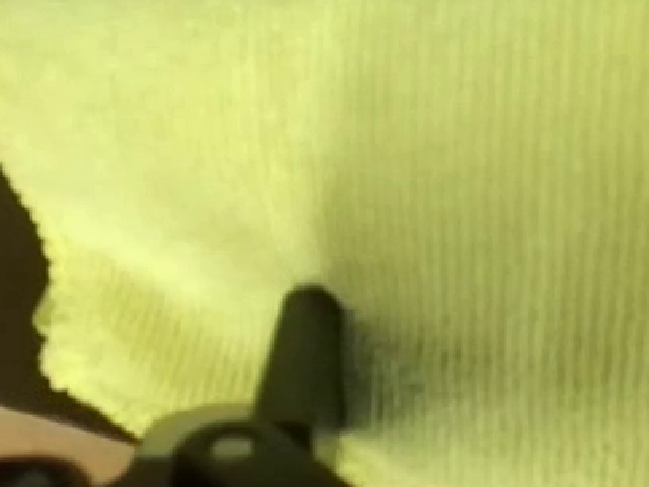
depth reading for the spot at (221,66) (m)	0.142
camera range to the spot at (404,471) (m)	0.153
the spot at (287,151) distance from lens (m)	0.140
real distance the spot at (75,24) to the spot at (535,411) (m)	0.075
point-to-point distance the spot at (404,471)–the spot at (221,66) (m)	0.057
the spot at (75,24) z distance from camera (m)	0.150
